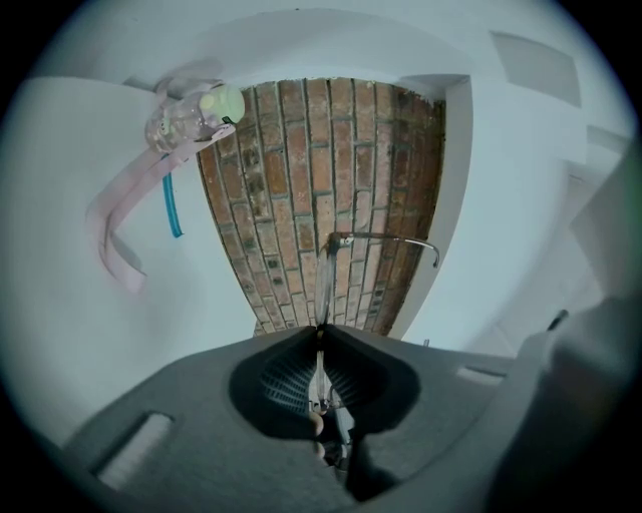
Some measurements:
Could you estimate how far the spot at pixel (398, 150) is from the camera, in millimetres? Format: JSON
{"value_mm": 353}
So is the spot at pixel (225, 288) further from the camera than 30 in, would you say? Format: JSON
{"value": false}
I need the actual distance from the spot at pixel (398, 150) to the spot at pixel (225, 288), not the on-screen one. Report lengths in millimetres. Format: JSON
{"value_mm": 669}
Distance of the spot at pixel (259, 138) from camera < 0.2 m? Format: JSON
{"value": false}
